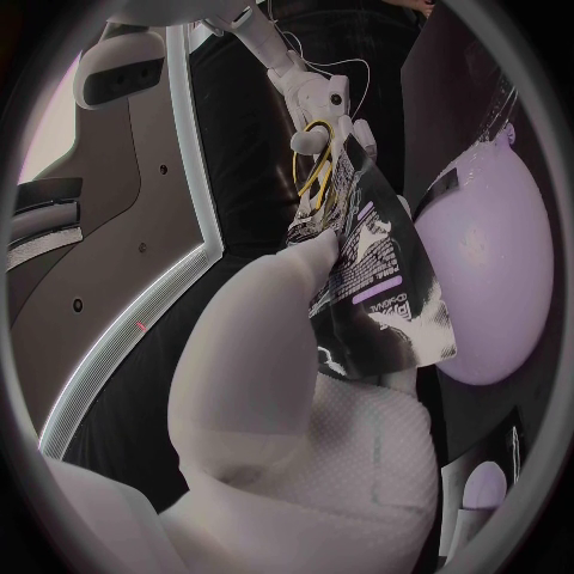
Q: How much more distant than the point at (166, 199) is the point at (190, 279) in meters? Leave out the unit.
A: 0.33
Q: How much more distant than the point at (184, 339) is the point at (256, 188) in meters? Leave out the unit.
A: 0.30
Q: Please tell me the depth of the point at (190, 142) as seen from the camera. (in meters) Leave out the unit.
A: 1.10
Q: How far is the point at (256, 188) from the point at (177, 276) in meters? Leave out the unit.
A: 0.95
